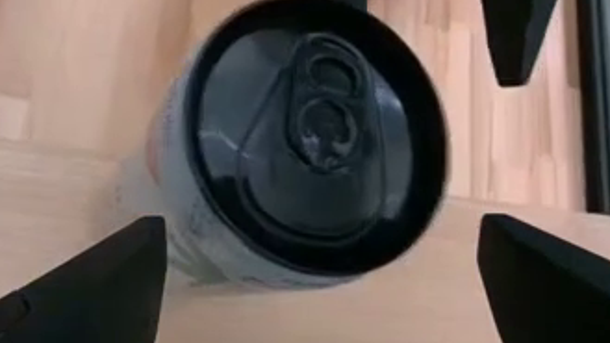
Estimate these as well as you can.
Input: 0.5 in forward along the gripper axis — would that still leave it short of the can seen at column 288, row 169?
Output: Yes.
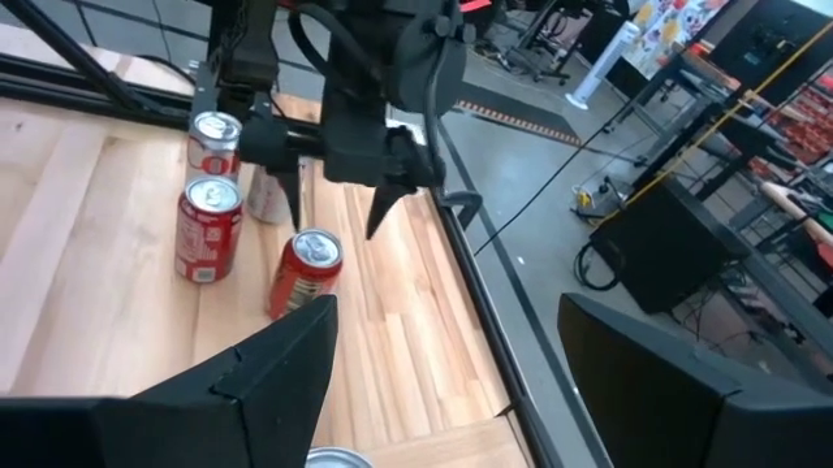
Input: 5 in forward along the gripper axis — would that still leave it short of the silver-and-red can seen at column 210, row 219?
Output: Yes.
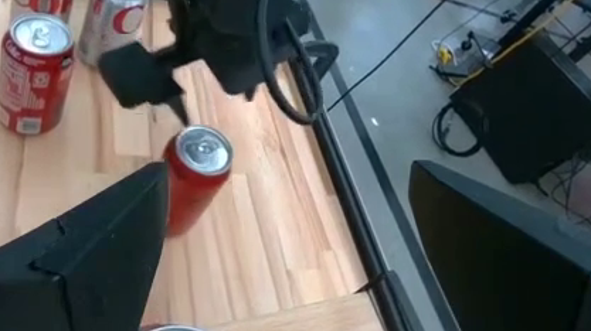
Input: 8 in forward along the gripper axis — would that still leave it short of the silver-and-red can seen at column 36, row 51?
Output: Yes.
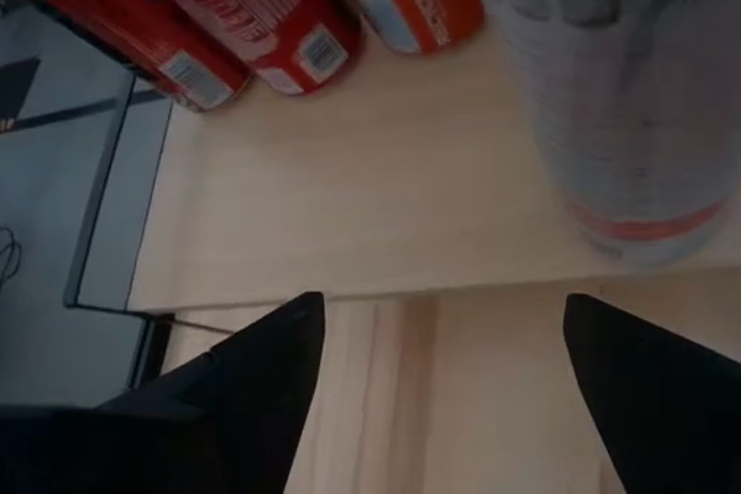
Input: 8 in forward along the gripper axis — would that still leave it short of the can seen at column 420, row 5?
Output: No.
